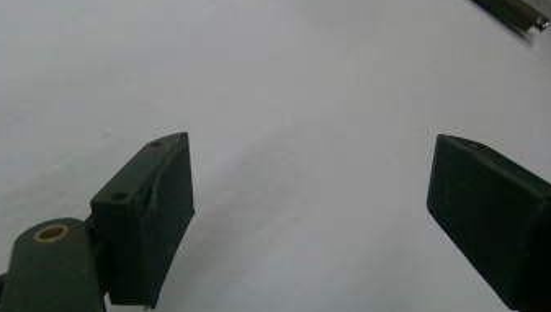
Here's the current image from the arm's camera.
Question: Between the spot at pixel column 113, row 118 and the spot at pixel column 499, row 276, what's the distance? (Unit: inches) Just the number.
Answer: 5.7

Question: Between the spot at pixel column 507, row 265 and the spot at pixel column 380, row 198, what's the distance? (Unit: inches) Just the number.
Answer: 3.9

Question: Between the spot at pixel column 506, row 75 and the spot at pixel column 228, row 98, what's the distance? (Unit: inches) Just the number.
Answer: 9.2

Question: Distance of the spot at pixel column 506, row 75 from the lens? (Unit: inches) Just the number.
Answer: 11.0

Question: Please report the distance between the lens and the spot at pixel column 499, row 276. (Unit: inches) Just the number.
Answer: 3.2

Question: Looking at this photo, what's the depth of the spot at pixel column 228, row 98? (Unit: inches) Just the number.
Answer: 6.9

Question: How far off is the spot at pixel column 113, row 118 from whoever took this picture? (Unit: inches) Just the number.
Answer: 5.9

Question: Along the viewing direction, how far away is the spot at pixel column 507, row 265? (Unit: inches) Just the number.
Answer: 3.1

